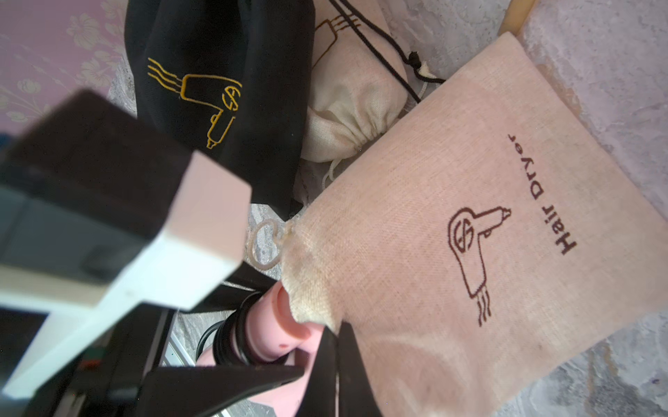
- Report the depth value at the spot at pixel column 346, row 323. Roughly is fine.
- 0.09 metres.
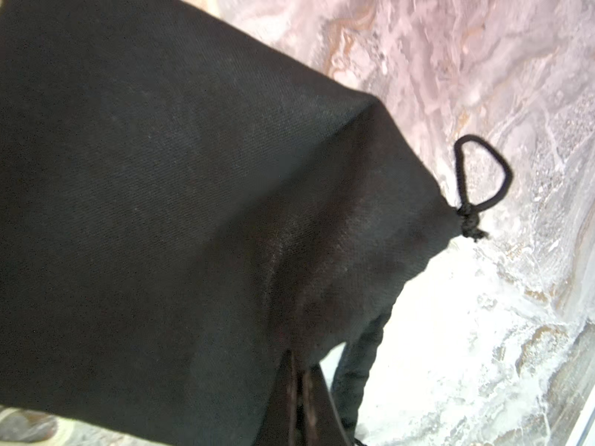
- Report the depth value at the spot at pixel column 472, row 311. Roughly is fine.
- 0.19 metres.
